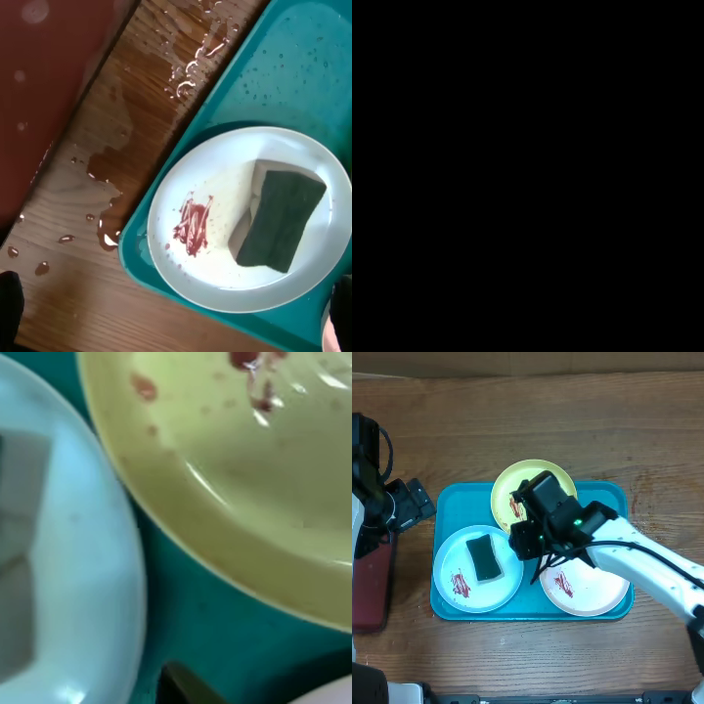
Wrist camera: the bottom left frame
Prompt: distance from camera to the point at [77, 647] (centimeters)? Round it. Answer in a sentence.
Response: Looking through the camera, the point at [77, 647] is about 18 centimeters away.

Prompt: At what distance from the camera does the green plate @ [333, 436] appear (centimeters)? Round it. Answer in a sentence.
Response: Seen from the camera, the green plate @ [333, 436] lies at a depth of 16 centimeters.

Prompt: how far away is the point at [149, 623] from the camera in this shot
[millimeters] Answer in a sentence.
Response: The point at [149, 623] is at a depth of 181 millimeters.

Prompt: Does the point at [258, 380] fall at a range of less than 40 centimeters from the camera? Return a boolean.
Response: True

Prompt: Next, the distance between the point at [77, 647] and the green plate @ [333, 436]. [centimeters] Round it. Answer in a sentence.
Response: The straight-line distance between the point at [77, 647] and the green plate @ [333, 436] is 11 centimeters.

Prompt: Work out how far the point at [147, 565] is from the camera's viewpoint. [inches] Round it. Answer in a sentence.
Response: The distance between the lens and the point at [147, 565] is 7 inches.

